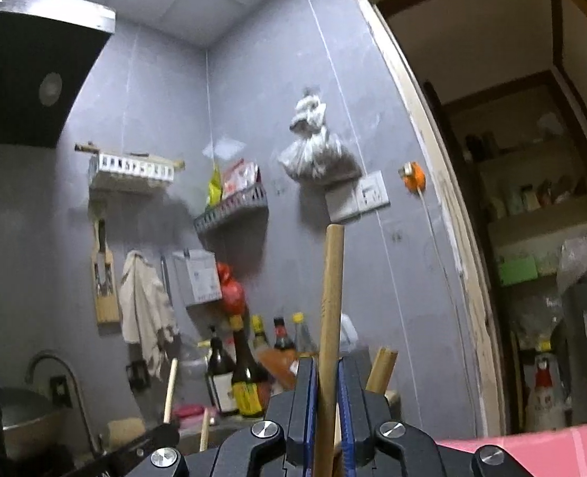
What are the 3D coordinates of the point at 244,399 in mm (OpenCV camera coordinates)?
(-129, 398, 737)

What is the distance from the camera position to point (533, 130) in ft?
5.006

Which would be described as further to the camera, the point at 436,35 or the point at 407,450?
the point at 436,35

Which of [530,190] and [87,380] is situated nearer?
[87,380]

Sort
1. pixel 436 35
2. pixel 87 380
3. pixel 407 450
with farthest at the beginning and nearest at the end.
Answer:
pixel 436 35
pixel 87 380
pixel 407 450

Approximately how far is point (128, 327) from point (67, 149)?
1.848 feet

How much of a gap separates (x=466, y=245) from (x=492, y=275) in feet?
2.639

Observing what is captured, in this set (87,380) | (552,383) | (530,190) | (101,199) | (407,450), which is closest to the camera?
(407,450)

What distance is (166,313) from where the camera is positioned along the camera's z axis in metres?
0.847

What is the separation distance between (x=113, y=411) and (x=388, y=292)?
2.536 ft

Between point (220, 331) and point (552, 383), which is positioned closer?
point (220, 331)

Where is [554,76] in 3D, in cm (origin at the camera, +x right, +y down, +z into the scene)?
(156.6, -110.6, 134.7)

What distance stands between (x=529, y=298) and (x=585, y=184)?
794mm

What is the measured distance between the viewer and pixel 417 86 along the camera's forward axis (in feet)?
2.565

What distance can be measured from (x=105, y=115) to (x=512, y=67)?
217.1 cm

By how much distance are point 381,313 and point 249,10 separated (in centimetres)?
140.0

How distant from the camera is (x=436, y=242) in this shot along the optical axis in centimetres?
69.5

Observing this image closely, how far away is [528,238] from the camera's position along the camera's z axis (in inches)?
61.19

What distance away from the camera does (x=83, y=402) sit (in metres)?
0.513

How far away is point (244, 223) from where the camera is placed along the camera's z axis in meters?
1.087

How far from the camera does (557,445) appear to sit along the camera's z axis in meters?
0.221

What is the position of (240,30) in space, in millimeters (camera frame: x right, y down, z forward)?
(-257, -955, 1249)

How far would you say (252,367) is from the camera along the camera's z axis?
2.540 ft
